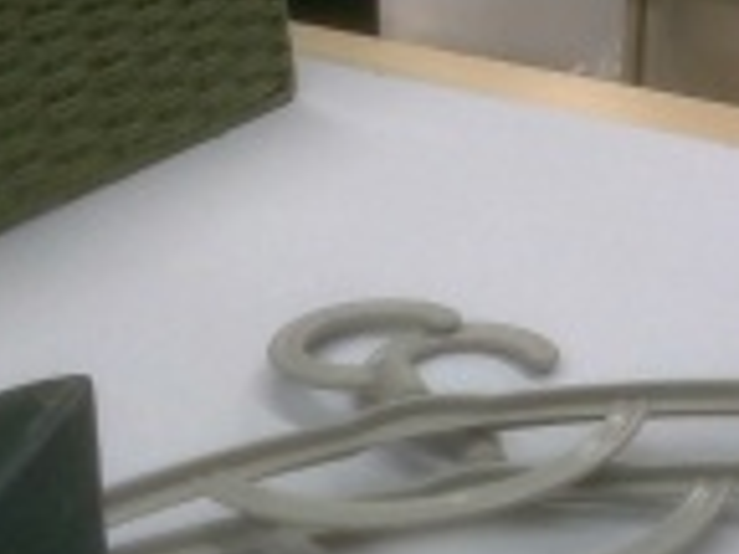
(1) need distance point (146, 264) to point (710, 94)
Report lengths in mm.
Solution: Around 1835 millimeters, point to point.
(2) need distance point (279, 341) to point (110, 130)
Report lengths in mm.
Solution: Around 172 millimeters, point to point.
(3) need distance point (715, 187) to point (685, 74)
Report lengths in mm.
Solution: Around 1617 millimeters, point to point.
